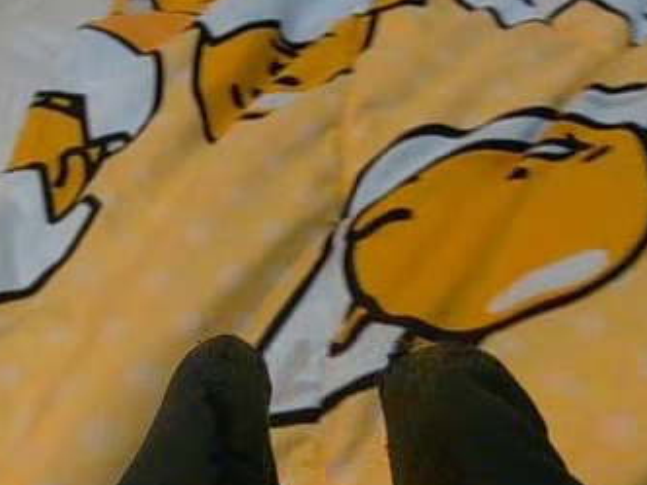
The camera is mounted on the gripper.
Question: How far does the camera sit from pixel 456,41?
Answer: 46.4 cm

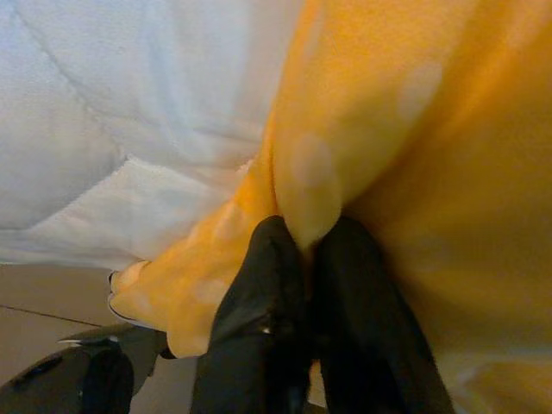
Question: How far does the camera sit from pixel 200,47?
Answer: 9.5 cm

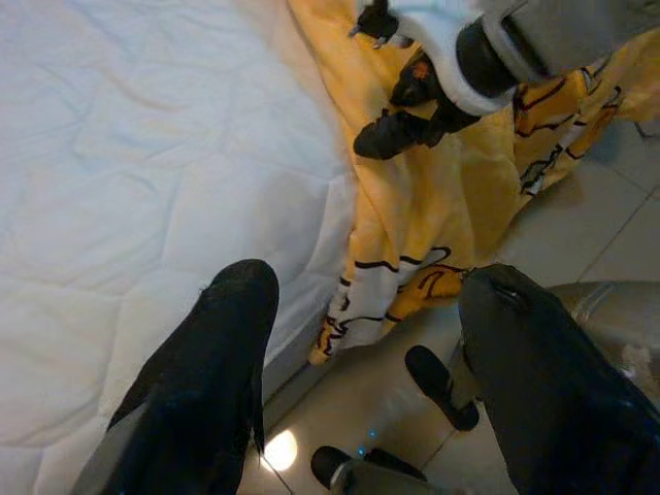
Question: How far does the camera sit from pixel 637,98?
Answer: 71.1 cm

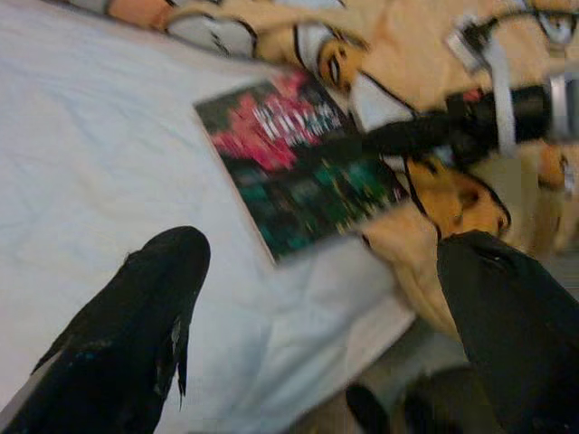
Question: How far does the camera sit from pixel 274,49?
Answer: 44.0 cm

